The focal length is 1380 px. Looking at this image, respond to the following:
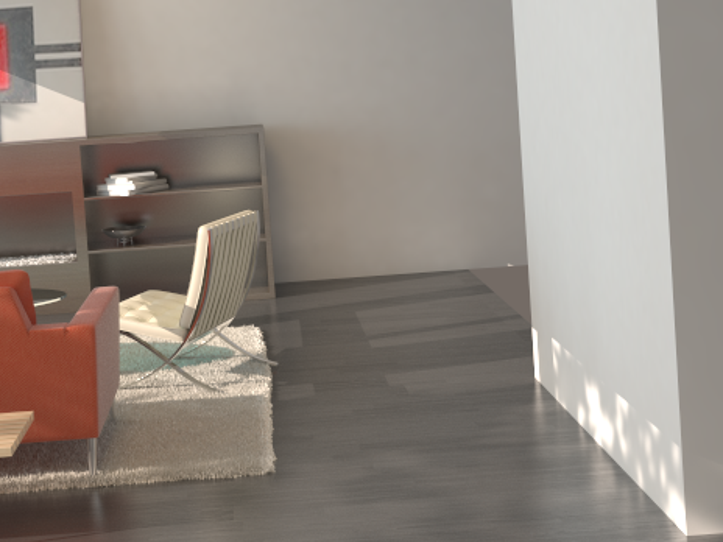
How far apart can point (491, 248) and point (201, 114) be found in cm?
232

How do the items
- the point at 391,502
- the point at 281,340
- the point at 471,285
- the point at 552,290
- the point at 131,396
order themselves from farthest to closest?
the point at 471,285 > the point at 281,340 > the point at 131,396 > the point at 552,290 > the point at 391,502

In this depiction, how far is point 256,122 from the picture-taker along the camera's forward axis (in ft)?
32.4

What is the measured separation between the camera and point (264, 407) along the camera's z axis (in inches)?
247

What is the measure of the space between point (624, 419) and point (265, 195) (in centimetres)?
457

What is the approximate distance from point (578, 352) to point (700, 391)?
1327mm

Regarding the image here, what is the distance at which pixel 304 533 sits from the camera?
4694 millimetres

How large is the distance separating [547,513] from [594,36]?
169 centimetres

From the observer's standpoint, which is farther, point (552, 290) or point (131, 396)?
point (131, 396)

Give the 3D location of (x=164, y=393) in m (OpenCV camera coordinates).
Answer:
(-0.94, 0.58, 6.62)

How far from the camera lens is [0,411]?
17.2 ft

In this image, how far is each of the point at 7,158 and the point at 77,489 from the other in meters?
4.31

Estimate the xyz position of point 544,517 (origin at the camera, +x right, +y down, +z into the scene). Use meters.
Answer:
(0.60, 0.81, 4.73)

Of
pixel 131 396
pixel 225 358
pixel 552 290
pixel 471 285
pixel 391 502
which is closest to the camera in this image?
pixel 391 502

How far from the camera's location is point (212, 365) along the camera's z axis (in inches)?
284

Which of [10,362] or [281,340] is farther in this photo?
[281,340]

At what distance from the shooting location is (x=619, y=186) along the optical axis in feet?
16.0

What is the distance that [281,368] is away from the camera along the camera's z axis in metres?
7.22

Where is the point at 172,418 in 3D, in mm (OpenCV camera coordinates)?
(-841, 650, 6171)

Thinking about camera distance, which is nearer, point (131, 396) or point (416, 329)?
point (131, 396)

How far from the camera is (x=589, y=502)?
4866 millimetres

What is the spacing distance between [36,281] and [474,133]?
10.8 ft

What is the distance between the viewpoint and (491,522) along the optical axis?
185 inches
